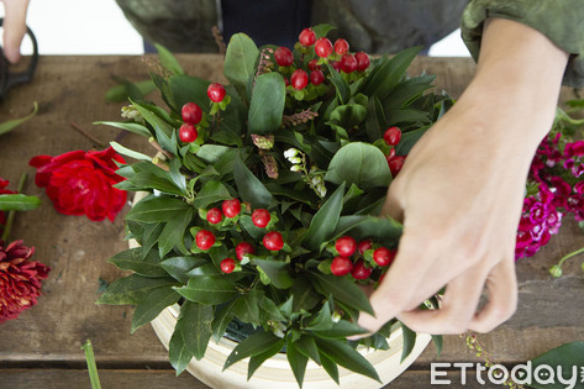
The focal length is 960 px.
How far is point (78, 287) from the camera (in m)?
0.820
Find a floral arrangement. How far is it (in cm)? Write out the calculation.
Location: (271, 199)
Endpoints: (179, 372), (347, 43)
Size in pixels = √((347 − 179)² + (372 − 43)²) = 369 px
Actual size ≈ 24.9 cm
Distance from the camera = focal length × actual size ÷ size in pixels = 960 × 24.9 ÷ 369 = 64.8 cm
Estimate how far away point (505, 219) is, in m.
0.610
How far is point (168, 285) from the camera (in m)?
0.678
